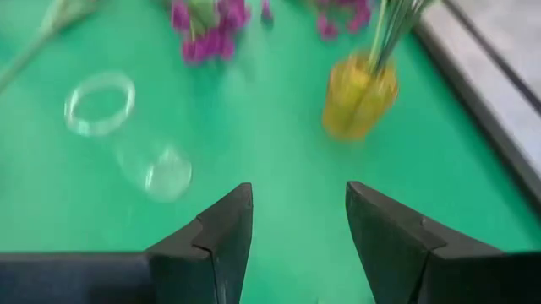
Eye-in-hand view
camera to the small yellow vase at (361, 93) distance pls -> Looks like 27.3 cm.
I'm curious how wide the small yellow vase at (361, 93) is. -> It's about 6.8 cm across.
